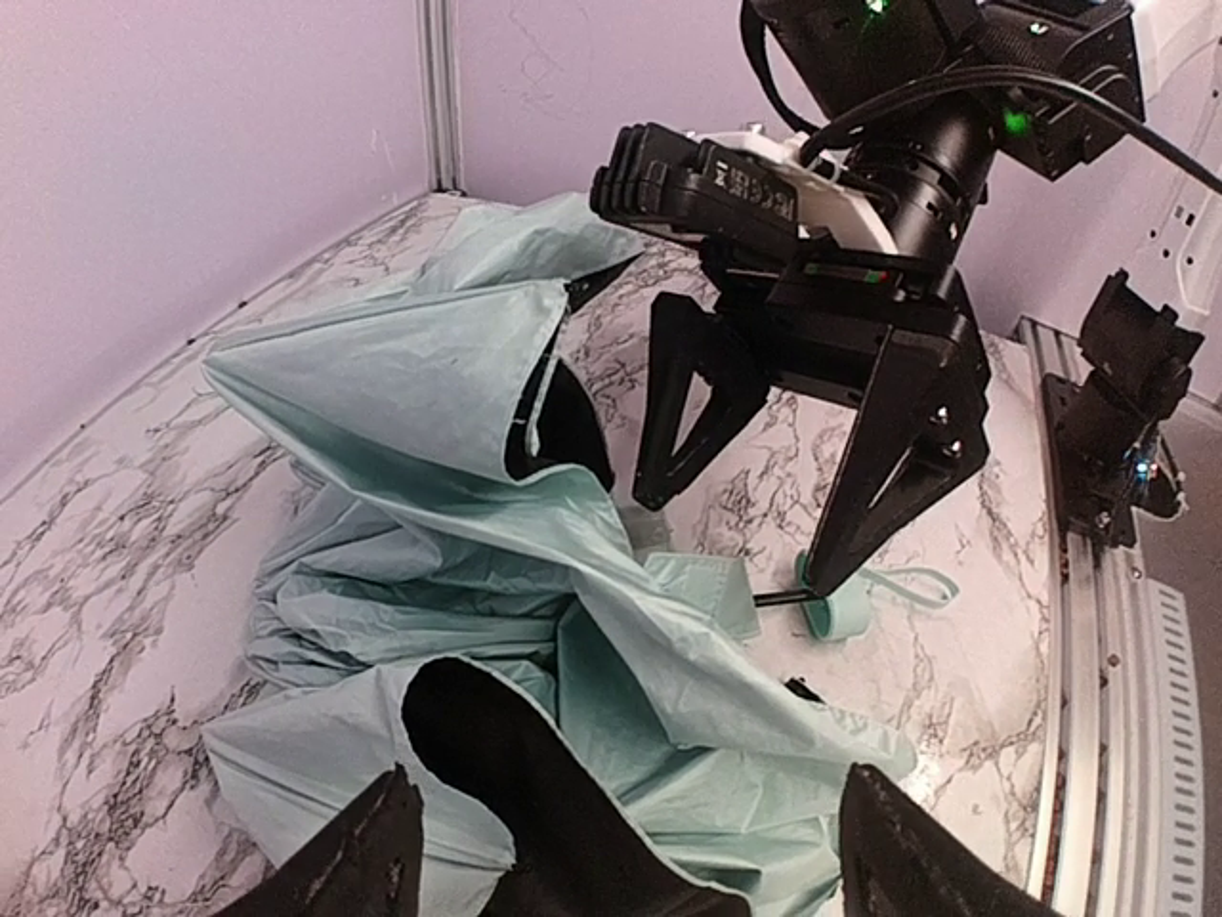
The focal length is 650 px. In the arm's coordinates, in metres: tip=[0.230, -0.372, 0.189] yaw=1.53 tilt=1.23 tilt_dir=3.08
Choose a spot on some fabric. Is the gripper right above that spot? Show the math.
Fabric: pixel (426, 554)
Where the gripper would land: (607, 899)
Gap right in the picture ≈ -0.071 m
Gap up in the picture ≈ 0.117 m
Picture right, in the arm's axes = (cos(yaw), sin(yaw)) = (cos(1.53), sin(1.53)) = (0.041, 0.999)
Picture up, in the arm's axes = (-sin(yaw), cos(yaw)) = (-0.999, 0.041)
Move = gap right × picture right + gap up × picture up = -0.071 × (0.041, 0.999) + 0.117 × (-0.999, 0.041) = (-0.120, -0.066) m
New position = tip + move = (0.230, -0.372) + (-0.120, -0.066) = (0.110, -0.438) m
Distance to move = √((-0.120)² + (-0.066)²) = 0.137 m
Lined up (within 0.02 m)? 0.137 ≥ 0.02, so no
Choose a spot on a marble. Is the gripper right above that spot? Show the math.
Marble: pixel (138, 533)
Where the gripper would land: (607, 899)
Gap right in the picture ≈ -0.310 m
Gap up in the picture ≈ 0.187 m
Picture right, in the arm's axes = (cos(yaw), sin(yaw)) = (cos(1.53), sin(1.53)) = (0.041, 0.999)
Picture up, in the arm's axes = (-sin(yaw), cos(yaw)) = (-0.999, 0.041)
Move = gap right × picture right + gap up × picture up = -0.310 × (0.041, 0.999) + 0.187 × (-0.999, 0.041) = (-0.200, -0.302) m
New position = tip + move = (0.230, -0.372) + (-0.200, -0.302) = (0.030, -0.674) m
Distance to move = √((-0.200)² + (-0.302)²) = 0.362 m
Lined up (within 0.02 m)? 0.362 ≥ 0.02, so no
